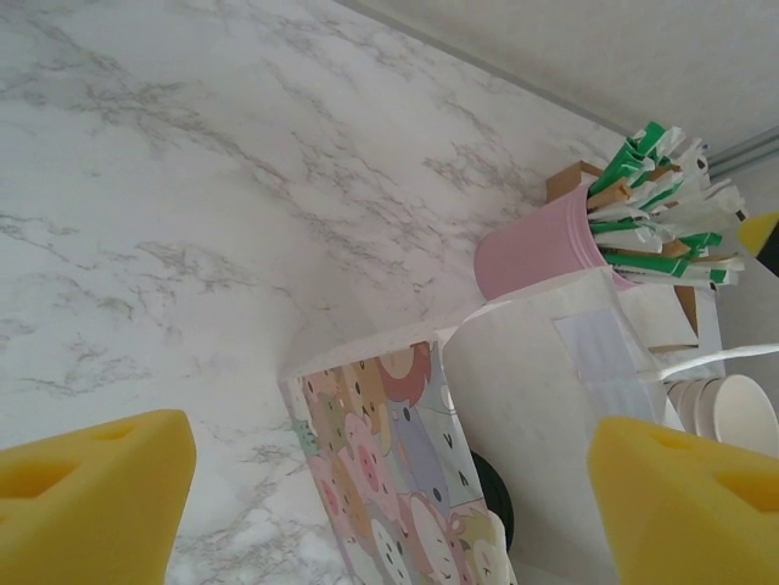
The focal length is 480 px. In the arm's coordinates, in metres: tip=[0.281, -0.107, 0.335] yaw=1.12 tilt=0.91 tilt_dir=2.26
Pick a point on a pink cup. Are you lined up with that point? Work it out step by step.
Pink cup: at (548, 244)
Where the gripper would land if it went straight down: (195, 432)
Gap right in the image ≈ 0.279 m
Gap up in the image ≈ 0.176 m
Image right, in the arm's axes = (cos(yaw), sin(yaw)) = (cos(1.12), sin(1.12)) = (0.436, 0.900)
Image up, in the arm's axes = (-sin(yaw), cos(yaw)) = (-0.900, 0.436)
Move = gap right × image right + gap up × image up = 0.279 × (0.436, 0.900) + 0.176 × (-0.900, 0.436) = (-0.037, 0.328) m
Target = tip + move = (0.281, -0.107) + (-0.037, 0.328) = (0.244, 0.221) m
Length of the move = √((-0.037)² + 0.328²) = 0.330 m
Lined up (within 0.02 m)? 0.330 ≥ 0.02, so no
